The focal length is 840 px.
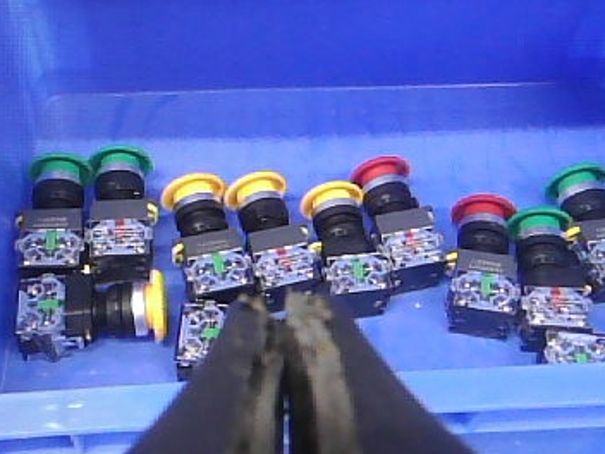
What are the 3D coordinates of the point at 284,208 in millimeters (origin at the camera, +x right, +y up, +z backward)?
(-10, 10, -486)

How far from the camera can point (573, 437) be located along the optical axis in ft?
1.040

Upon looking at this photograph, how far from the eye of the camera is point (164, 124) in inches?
21.83

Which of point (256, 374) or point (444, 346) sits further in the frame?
point (444, 346)

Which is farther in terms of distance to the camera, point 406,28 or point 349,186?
point 406,28

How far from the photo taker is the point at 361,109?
57.5cm

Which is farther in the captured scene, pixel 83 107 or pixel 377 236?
pixel 83 107

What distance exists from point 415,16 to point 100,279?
0.259 m

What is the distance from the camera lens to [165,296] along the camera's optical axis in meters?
0.451

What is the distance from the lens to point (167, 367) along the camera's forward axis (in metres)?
0.445

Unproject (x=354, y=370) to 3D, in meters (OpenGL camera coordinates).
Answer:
(0.006, -0.016, -0.095)

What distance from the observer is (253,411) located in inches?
3.49

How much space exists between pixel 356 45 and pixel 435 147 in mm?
85

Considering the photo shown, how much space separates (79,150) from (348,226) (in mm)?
184

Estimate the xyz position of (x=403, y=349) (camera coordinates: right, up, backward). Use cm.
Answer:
(5.4, -6.6, -46.5)

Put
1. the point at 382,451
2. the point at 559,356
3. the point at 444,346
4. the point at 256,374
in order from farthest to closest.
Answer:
the point at 444,346
the point at 559,356
the point at 256,374
the point at 382,451

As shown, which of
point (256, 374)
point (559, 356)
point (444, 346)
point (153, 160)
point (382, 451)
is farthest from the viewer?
point (153, 160)

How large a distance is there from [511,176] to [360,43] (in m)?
0.131

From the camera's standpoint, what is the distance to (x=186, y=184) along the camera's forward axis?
0.488 m

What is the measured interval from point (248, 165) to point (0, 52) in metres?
0.165

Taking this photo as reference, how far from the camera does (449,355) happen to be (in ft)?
1.525

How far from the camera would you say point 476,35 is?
1.832ft

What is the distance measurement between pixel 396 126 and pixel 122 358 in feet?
0.791
